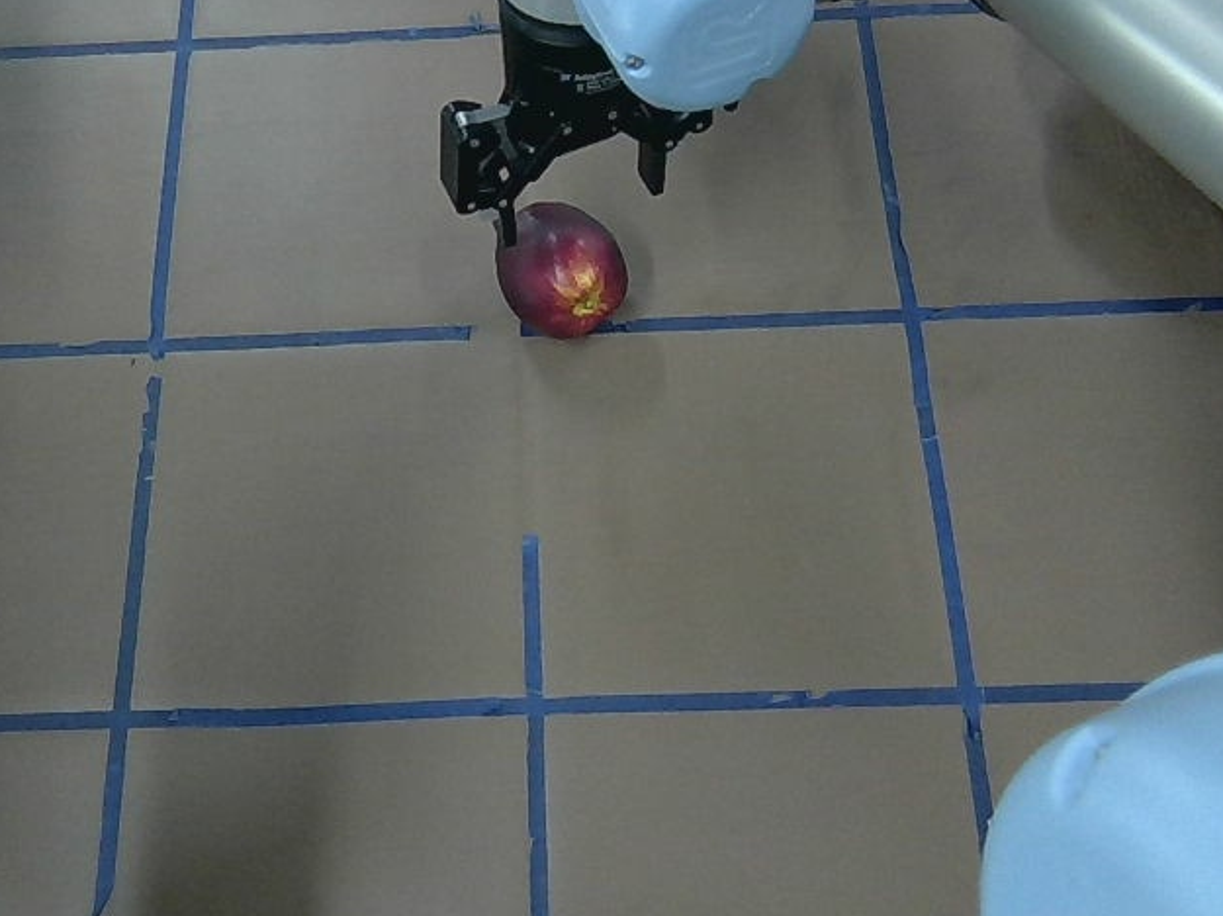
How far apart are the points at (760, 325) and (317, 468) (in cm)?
29.5
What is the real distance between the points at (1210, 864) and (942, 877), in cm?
59.0
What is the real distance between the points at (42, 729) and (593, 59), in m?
0.499
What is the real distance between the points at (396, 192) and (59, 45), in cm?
28.2
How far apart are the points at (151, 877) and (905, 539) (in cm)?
47.5
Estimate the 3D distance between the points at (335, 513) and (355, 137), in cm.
27.3
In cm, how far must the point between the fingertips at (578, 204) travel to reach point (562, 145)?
8.0
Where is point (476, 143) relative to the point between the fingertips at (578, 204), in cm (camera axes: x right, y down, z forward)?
-5.7, -2.1, -9.4
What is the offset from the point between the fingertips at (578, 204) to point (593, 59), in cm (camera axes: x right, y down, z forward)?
-0.1, -5.3, -14.5
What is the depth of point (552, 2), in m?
0.614
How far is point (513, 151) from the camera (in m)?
0.727
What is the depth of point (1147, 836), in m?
0.212
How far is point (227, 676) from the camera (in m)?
0.802
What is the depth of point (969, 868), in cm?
73.9
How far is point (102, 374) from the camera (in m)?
0.892
